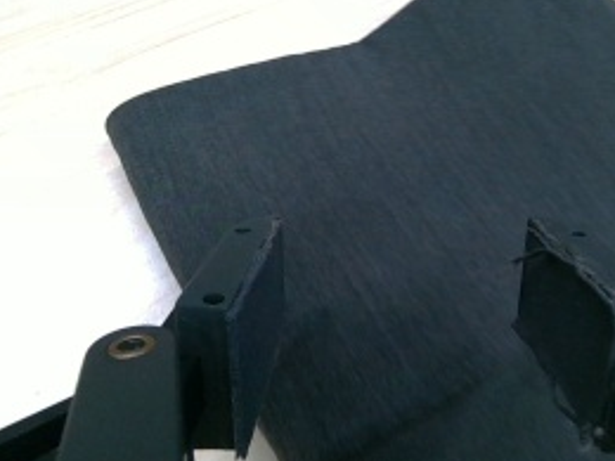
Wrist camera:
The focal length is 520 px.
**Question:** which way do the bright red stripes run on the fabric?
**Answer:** There are no red stripes, the fabric is plain and dark.

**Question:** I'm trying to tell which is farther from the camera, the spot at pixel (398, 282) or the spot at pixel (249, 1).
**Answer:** the spot at pixel (249, 1)

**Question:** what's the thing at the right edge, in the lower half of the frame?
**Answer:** a gripper finger

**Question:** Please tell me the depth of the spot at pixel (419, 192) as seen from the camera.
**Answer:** 0.172 m

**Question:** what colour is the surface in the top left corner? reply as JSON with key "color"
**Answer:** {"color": "white"}

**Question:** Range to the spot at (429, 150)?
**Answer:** 0.180 m

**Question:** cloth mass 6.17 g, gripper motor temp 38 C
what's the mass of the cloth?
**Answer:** 6.17 g

